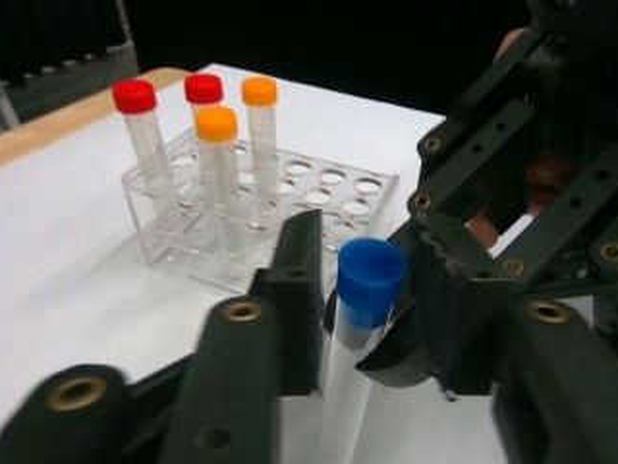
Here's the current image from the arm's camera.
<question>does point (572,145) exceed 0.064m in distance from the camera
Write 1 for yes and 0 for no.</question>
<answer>1</answer>
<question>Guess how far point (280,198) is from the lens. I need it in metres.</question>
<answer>Roughly 0.252m.</answer>
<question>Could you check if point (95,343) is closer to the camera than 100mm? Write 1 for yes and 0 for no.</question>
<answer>0</answer>
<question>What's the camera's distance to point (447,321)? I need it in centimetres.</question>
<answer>Roughly 7.5cm.</answer>
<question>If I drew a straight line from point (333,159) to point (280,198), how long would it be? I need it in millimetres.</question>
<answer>Roughly 177mm.</answer>
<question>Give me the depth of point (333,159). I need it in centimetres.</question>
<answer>Roughly 41.6cm.</answer>
